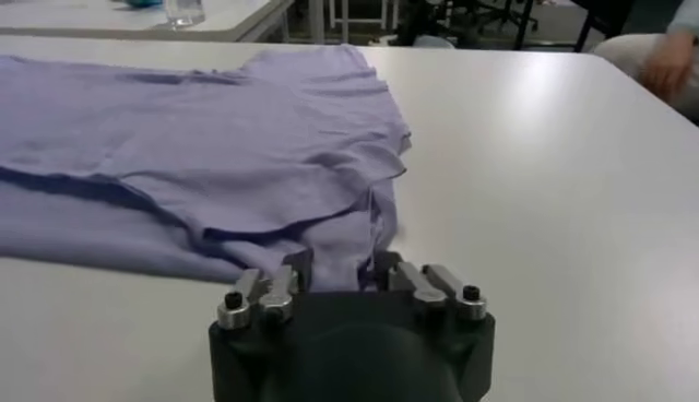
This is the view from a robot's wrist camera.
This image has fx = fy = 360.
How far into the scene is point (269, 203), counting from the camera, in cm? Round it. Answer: 27 cm.
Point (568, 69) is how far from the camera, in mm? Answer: 483 mm.
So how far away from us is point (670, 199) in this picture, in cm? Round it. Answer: 28 cm.
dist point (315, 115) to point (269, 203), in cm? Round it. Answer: 15 cm.
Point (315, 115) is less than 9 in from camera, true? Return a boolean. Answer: False
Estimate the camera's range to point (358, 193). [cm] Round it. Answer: 27 cm.
